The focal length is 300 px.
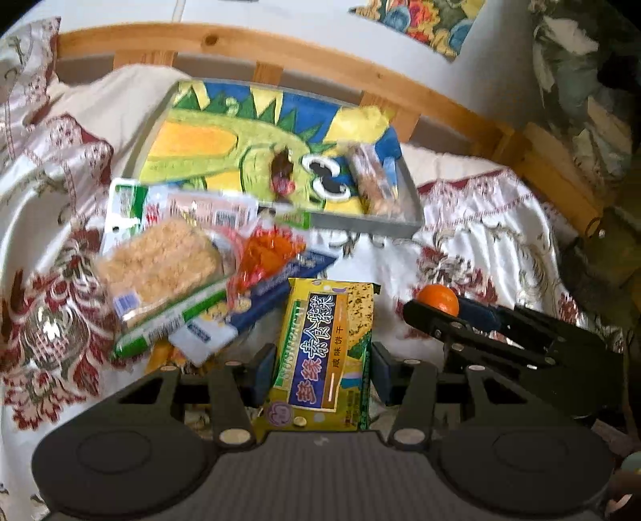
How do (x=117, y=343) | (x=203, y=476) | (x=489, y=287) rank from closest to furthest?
1. (x=203, y=476)
2. (x=117, y=343)
3. (x=489, y=287)

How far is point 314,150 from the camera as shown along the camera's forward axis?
393 millimetres

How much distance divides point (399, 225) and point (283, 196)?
13.9 centimetres

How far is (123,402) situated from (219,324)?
5.59 inches

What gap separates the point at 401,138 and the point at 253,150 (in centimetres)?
29.0

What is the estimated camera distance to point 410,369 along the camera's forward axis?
102 millimetres

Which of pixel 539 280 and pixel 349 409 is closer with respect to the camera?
pixel 349 409

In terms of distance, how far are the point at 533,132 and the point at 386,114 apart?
35.8 centimetres

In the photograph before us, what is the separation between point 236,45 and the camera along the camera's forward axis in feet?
1.122

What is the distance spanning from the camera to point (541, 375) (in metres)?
0.114

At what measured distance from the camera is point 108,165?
0.881 feet

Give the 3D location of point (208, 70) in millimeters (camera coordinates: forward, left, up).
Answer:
(367, 187, 337)

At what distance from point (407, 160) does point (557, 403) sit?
41.9cm

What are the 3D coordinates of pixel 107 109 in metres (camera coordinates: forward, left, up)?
(0.265, 0.286, 0.224)

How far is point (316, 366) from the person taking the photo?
0.476ft

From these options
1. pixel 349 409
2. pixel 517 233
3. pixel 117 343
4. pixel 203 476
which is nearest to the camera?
pixel 203 476

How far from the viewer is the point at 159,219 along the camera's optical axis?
25.3cm

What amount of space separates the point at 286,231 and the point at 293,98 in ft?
0.905

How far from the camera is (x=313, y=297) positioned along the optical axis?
0.572 ft

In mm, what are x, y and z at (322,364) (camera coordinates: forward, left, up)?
(146, 0, -43)

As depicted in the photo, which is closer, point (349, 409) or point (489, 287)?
point (349, 409)

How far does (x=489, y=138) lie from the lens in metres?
0.503

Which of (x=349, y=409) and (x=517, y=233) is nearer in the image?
(x=349, y=409)
